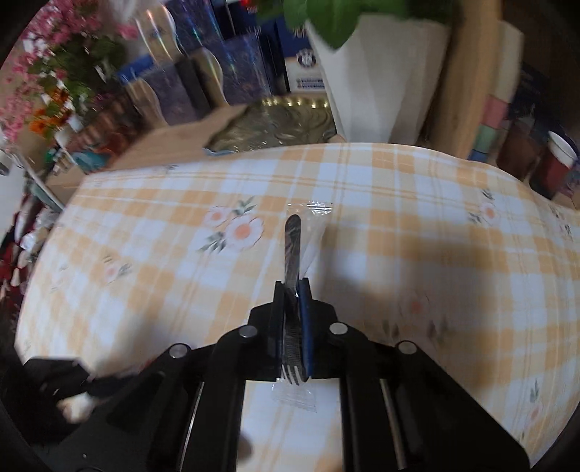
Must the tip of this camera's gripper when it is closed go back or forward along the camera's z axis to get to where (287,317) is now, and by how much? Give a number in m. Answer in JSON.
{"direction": "back", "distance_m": 0.022}

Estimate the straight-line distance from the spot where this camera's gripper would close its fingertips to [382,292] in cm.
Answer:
7.0

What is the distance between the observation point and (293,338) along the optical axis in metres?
0.104

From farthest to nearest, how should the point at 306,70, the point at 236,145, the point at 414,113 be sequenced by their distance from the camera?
the point at 306,70, the point at 236,145, the point at 414,113

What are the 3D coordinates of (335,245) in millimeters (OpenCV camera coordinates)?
(37, 10, 178)

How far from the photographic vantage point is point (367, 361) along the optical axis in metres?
0.059

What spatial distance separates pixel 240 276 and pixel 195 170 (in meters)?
0.172

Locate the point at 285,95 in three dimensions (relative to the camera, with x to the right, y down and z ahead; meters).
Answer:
(-0.011, -0.298, 0.420)

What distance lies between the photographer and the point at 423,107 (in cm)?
20.2

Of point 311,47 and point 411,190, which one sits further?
point 311,47

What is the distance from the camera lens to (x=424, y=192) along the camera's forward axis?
0.633 feet

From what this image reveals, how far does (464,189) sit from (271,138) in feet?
0.927

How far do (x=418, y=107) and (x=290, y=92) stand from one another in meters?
0.328

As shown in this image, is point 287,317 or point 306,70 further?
point 306,70

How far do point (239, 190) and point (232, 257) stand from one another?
0.080 m

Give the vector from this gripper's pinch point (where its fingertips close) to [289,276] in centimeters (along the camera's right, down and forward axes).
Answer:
(-0.2, -1.3, -0.7)

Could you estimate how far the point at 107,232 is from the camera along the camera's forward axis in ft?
0.788

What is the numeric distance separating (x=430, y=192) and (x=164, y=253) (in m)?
0.276

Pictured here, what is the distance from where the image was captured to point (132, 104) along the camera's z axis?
18.02 inches

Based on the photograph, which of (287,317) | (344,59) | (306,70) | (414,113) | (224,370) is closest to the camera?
(224,370)

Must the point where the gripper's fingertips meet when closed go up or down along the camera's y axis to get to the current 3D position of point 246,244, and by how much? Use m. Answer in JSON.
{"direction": "up", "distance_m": 0.026}

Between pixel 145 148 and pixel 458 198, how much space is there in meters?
0.613

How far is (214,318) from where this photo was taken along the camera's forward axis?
15.6 cm

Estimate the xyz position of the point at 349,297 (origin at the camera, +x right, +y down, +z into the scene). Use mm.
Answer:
(43, 46, 152)

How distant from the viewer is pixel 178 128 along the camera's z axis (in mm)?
452

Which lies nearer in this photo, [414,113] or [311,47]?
[414,113]

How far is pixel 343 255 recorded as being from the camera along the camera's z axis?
0.172 meters
